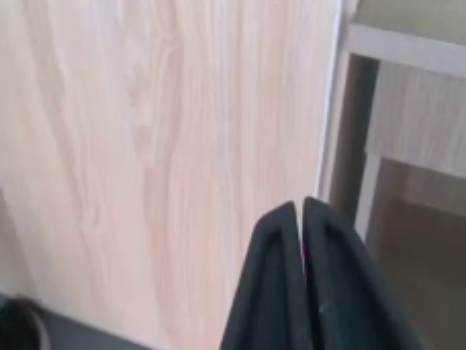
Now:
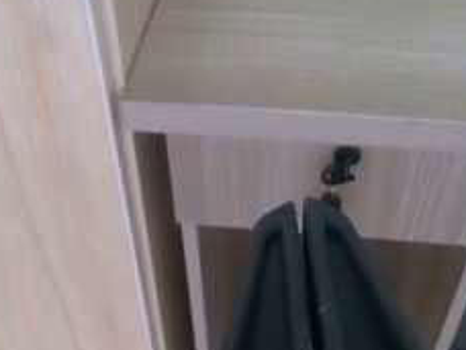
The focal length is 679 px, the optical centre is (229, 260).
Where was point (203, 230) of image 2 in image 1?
[385, 163]
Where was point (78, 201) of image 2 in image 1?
[284, 113]
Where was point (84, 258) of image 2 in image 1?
[272, 170]
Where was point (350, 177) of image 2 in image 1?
out of view
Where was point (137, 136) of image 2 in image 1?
[354, 59]
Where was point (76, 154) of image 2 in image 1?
[296, 68]
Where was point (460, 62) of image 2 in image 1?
out of view
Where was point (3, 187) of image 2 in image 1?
[222, 89]
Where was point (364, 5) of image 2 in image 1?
out of view
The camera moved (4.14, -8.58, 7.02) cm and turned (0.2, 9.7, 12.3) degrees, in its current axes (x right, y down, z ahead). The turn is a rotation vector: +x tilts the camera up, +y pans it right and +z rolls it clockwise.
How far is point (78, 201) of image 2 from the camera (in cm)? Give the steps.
Match in image 1: (284, 113)
Lens distortion: small
Without the rotation = (284, 113) rotated by (-0.2, -9.7, -12.3) degrees = (137, 119)
Parallax in y = 119 - 201 = -82 px
Pixels from centre = 119 - 260 = -141 px
Depth = (focal length * move down - pixels from centre * move ahead) / parallax = (679 * (-8.58) - (-141) * 7.02) / (-82) = (-5825.82 - (-989.82)) / (-82) = -4836 / (-82) = 59.0 cm
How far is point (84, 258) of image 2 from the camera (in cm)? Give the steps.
Match in image 1: (272, 170)
Lens distortion: small
Without the rotation = (272, 170) rotated by (-0.2, -9.7, -12.3) degrees = (138, 177)
Parallax in y = 177 - 258 = -81 px
Pixels from centre = 177 - 260 = -83 px
Depth = (focal length * move down - pixels from centre * move ahead) / parallax = (679 * (-8.58) - (-83) * 7.02) / (-81) = (-5825.82 - (-582.66)) / (-81) = -5243.16 / (-81) = 64.7 cm
